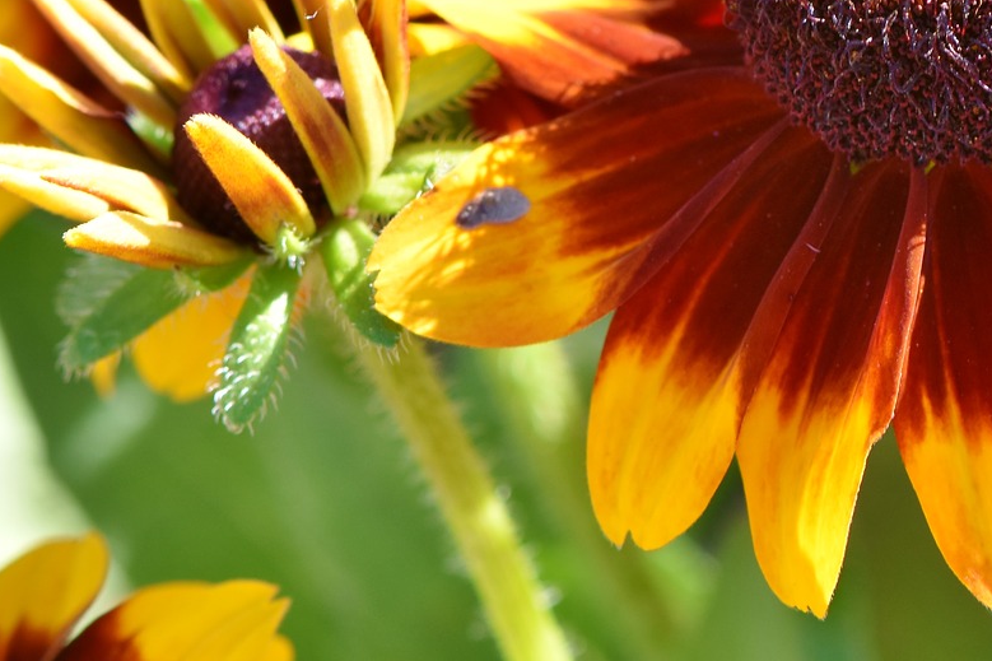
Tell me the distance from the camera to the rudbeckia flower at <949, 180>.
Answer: approx. 20.3 cm
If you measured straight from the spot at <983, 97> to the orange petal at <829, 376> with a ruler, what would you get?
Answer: approx. 1.6 cm
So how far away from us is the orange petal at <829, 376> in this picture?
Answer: approx. 19.4 cm
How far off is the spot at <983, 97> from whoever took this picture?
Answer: approx. 19.9 cm
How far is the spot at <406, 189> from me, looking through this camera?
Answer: approx. 19.9 cm
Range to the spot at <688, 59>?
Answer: approx. 20.9 cm
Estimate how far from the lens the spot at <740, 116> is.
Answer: approx. 20.6 cm
